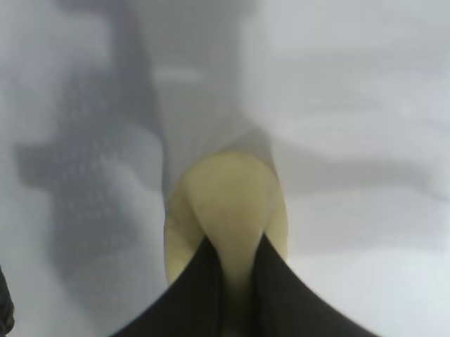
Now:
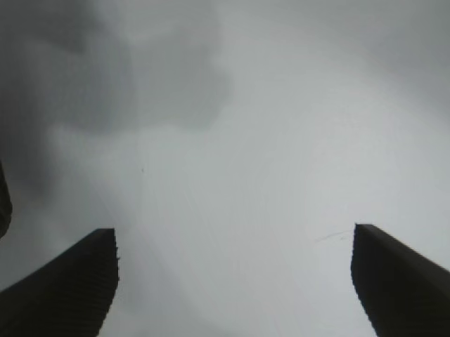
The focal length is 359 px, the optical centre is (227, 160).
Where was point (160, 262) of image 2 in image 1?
out of view
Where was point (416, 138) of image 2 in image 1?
out of view
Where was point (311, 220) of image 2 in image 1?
out of view
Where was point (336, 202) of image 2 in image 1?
out of view
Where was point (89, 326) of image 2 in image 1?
on the gripper
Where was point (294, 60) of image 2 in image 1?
out of view
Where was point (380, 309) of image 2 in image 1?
on the gripper
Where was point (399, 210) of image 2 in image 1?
out of view
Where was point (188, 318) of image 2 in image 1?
out of view
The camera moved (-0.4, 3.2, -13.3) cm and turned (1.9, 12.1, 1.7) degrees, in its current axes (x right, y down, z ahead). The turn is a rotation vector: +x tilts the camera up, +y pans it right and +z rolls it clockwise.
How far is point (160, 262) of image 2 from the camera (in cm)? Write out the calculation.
In image 1: out of view, so can't triangulate
Depth ≈ 31.7 cm
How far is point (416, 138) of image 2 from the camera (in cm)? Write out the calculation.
In image 1: out of view, so can't triangulate
Depth ≈ 29.3 cm
